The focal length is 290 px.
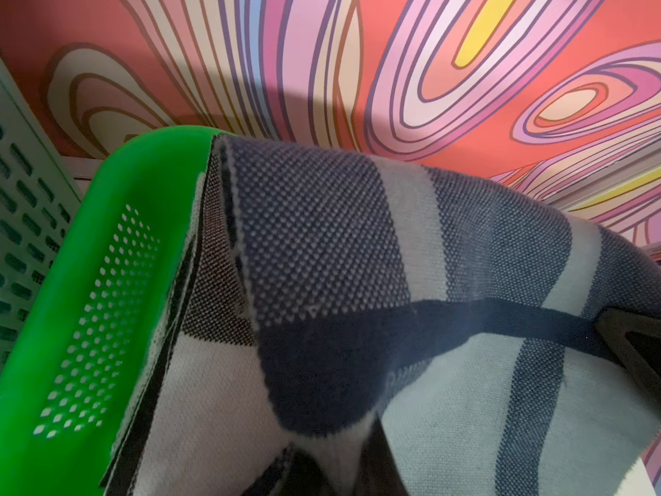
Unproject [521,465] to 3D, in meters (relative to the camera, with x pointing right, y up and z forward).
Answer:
(0.114, -0.122, 0.172)

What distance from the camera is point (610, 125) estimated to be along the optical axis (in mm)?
406

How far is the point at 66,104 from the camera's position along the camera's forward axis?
25.2 cm

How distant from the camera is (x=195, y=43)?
0.742ft

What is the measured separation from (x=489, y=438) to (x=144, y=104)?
1.153 feet

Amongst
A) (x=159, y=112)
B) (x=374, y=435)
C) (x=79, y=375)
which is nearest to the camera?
(x=374, y=435)

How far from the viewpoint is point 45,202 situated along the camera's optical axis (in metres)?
0.204

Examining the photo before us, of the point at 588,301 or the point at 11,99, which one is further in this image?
the point at 588,301

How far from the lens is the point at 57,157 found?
208 mm

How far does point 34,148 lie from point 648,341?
0.409 meters

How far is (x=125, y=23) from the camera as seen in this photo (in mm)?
208

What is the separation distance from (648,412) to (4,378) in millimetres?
372

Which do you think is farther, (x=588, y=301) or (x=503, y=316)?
(x=588, y=301)

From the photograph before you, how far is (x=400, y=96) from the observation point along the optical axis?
0.996 ft

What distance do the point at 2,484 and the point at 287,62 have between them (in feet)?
0.968

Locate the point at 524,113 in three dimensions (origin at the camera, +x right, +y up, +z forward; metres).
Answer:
(0.247, 0.160, 0.358)

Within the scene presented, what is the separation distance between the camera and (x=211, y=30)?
220mm

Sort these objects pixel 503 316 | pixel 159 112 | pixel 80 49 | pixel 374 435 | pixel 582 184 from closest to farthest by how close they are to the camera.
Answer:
pixel 374 435 → pixel 503 316 → pixel 80 49 → pixel 159 112 → pixel 582 184

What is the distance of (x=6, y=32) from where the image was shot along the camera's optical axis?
202mm

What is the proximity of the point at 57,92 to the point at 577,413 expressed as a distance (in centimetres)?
44.0

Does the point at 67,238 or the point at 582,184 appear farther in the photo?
the point at 582,184

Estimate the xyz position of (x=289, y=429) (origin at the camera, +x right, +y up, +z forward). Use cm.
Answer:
(-0.9, -4.0, 6.9)

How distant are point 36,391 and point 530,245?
0.861ft
